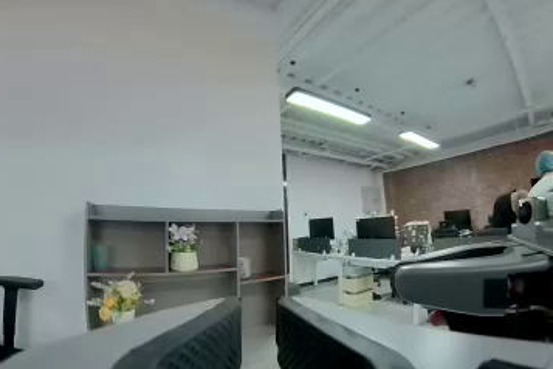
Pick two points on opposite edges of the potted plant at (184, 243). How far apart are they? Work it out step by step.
Actual size ≈ 19.0 cm
Endpoints: (184, 225), (184, 272)
Size in the image = 272 - 225 = 47 px
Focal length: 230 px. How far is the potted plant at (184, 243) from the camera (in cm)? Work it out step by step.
Depth = focal length × actual size / size in the image = 230 × 19.0 / 47 = 93.0 cm
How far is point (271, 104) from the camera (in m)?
1.391
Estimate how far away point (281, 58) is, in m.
2.226
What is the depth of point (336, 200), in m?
4.356
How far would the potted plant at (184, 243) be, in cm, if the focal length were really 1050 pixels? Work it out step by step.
Depth = focal length × actual size / size in the image = 1050 × 19.0 / 47 = 424.5 cm
